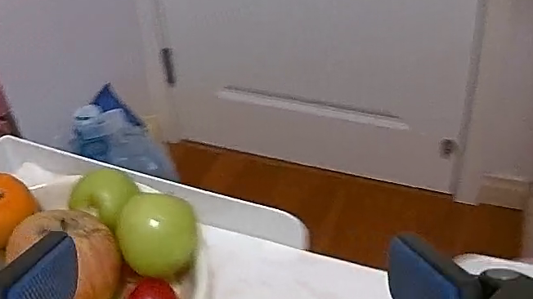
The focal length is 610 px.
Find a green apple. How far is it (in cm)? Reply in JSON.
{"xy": [155, 234], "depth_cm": 36.6}
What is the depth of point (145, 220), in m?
0.37
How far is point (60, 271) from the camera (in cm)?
12.0
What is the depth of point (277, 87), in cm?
149.2
